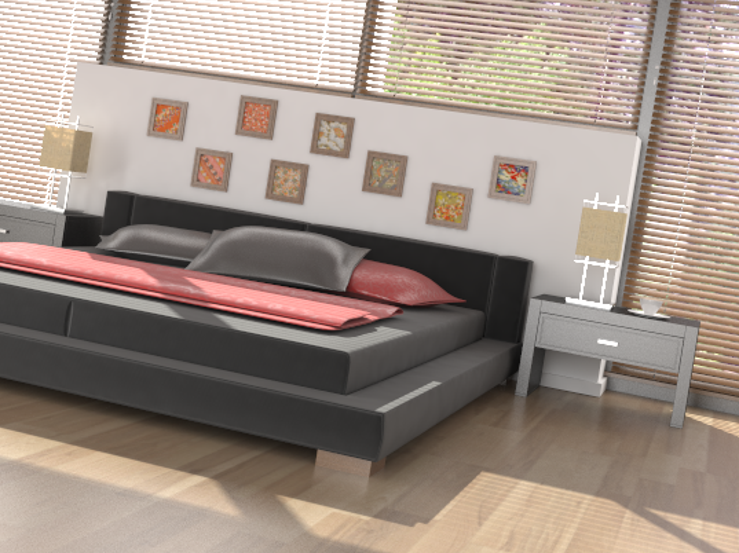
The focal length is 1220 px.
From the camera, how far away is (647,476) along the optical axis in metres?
4.03

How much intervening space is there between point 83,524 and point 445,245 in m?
3.28

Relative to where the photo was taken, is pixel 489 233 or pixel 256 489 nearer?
pixel 256 489

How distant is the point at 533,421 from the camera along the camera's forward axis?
471 centimetres

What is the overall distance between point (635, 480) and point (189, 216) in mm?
2830

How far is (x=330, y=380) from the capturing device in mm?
3562

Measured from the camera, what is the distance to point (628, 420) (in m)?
5.10

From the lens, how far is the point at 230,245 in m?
5.26

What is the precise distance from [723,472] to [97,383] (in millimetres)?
2175

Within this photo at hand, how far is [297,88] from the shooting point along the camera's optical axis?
6262 mm

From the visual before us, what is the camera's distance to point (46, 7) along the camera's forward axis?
21.9ft

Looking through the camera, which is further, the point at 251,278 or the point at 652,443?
the point at 251,278

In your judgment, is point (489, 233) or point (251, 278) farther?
point (489, 233)

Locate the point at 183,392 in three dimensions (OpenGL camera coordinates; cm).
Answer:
(-54, -33, -352)

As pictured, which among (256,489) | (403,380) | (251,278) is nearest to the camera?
(256,489)

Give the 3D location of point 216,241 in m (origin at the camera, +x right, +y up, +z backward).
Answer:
(-0.67, 0.15, -5.33)

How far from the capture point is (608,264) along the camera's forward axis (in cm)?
547

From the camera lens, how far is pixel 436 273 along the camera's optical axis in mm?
5629

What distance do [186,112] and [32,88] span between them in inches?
46.3

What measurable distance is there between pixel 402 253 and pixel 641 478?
1979mm

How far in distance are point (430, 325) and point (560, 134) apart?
4.84 feet

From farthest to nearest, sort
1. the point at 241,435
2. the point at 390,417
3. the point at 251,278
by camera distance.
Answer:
the point at 251,278, the point at 241,435, the point at 390,417

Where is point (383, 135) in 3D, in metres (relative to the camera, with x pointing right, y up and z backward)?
(0.07, 0.68, -5.87)
